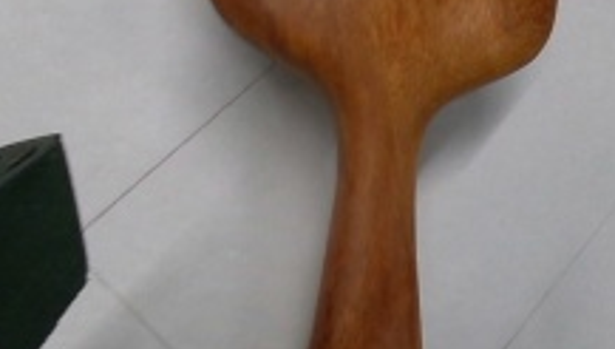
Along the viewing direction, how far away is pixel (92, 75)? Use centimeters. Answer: 15.3 cm
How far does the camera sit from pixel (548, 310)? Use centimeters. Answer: 15.4 cm
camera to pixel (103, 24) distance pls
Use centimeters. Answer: 15.7 cm
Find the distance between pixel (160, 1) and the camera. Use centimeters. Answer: 16.2 cm
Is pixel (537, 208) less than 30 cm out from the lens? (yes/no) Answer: yes
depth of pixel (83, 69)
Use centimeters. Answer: 15.3 cm
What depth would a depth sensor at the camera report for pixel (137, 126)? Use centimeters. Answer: 15.1 cm
